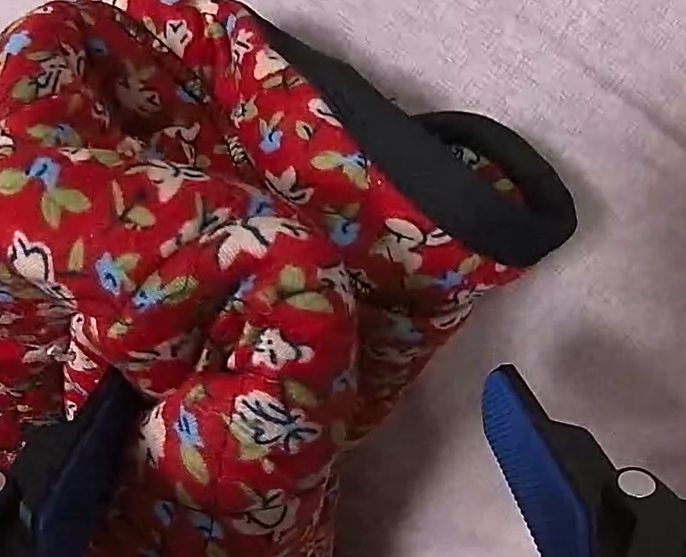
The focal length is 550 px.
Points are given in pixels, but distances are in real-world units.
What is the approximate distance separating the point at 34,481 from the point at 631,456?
0.166 m

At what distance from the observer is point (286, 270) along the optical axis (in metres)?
0.096

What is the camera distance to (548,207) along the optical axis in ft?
0.416

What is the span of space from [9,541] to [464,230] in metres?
0.104

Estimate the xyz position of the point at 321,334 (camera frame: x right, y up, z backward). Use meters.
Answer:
(-0.004, -0.010, -0.097)

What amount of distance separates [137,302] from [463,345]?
10.5cm

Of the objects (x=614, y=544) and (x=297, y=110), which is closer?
(x=614, y=544)

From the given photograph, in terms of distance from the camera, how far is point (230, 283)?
9.6 cm

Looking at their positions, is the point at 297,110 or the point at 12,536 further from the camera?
the point at 297,110

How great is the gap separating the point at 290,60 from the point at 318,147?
23 mm

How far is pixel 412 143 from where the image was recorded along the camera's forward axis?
0.114 metres

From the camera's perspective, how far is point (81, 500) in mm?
84

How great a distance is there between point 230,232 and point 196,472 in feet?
0.155

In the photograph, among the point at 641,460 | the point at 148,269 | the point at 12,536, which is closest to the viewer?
the point at 12,536

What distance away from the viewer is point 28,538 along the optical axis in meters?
0.068

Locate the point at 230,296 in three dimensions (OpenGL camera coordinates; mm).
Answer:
(-20, -3, -98)

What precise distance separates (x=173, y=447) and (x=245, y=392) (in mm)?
19

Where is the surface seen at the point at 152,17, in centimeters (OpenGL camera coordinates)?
(-4.9, 6.7, -12.4)

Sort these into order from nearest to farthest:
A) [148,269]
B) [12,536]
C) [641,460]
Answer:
[12,536] < [148,269] < [641,460]

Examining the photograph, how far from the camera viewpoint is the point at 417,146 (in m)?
0.114

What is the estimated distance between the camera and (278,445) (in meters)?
0.098

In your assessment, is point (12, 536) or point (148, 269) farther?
point (148, 269)

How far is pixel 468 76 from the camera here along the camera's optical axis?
5.63 inches
